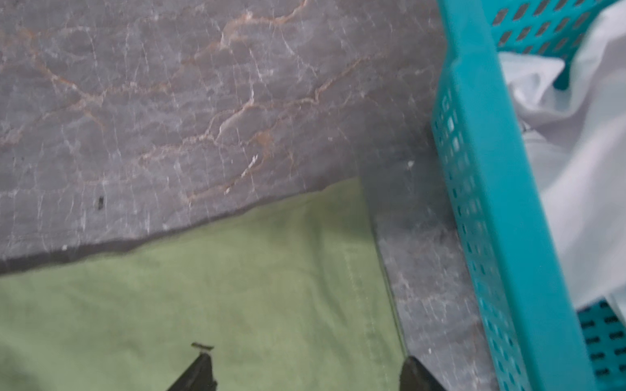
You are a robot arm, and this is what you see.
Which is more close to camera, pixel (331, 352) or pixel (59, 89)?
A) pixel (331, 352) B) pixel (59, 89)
A) pixel (331, 352)
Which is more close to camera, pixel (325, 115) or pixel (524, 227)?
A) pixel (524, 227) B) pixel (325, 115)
A) pixel (524, 227)
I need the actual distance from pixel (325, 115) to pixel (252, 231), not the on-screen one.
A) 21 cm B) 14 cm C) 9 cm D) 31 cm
C) 9 cm
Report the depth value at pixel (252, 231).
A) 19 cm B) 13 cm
A) 19 cm
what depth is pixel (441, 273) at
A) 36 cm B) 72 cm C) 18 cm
C) 18 cm
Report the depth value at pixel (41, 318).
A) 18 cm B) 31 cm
A) 18 cm
